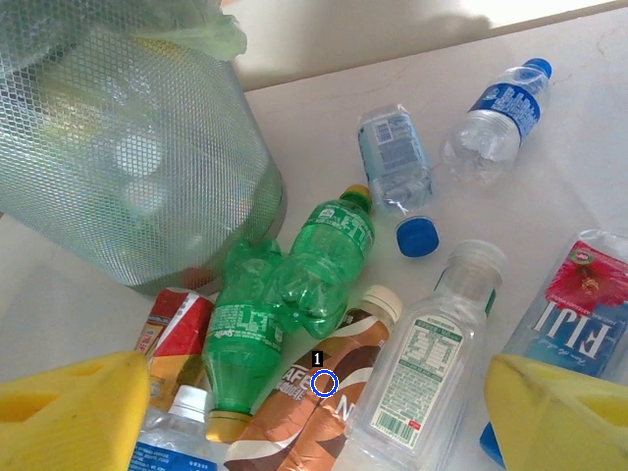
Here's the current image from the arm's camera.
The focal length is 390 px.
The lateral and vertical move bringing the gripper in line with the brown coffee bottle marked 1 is 0.5 cm right and 12.0 cm down.
